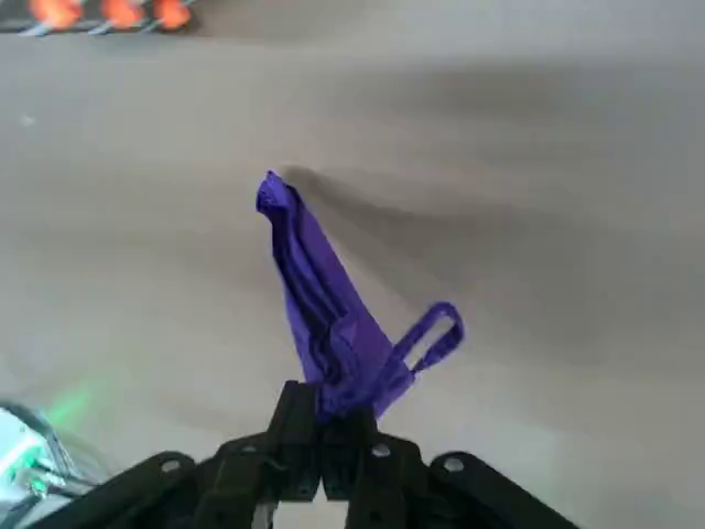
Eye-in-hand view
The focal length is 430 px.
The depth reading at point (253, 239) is seventeen inches.
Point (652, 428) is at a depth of sixteen inches.
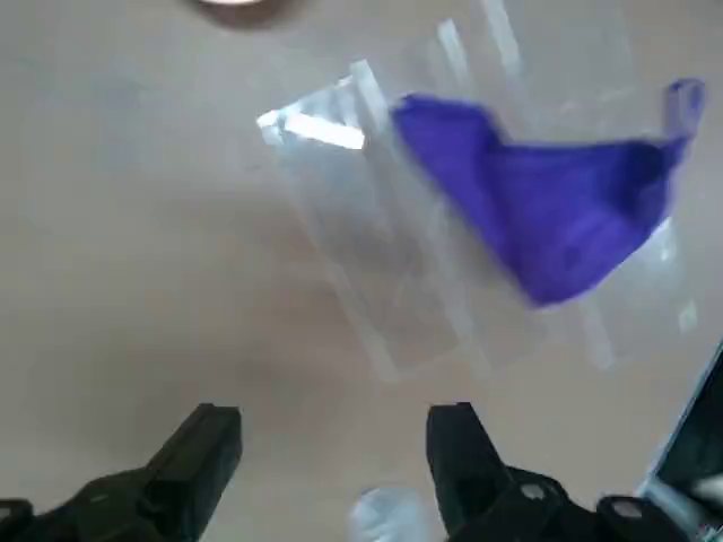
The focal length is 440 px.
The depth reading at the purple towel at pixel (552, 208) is twelve inches.
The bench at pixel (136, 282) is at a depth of seventeen inches.
